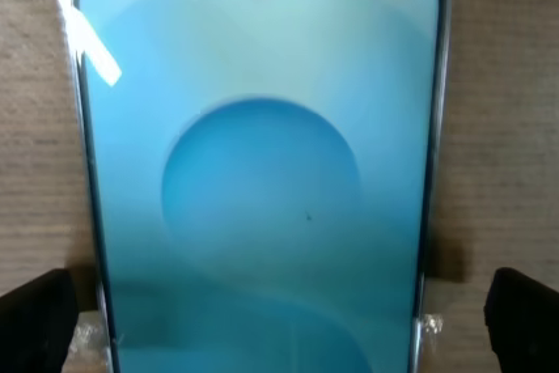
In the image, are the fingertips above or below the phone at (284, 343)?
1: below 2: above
2
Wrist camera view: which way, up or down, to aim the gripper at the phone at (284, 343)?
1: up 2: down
2
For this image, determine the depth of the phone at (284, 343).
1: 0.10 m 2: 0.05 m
1
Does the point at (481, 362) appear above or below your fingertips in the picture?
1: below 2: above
1
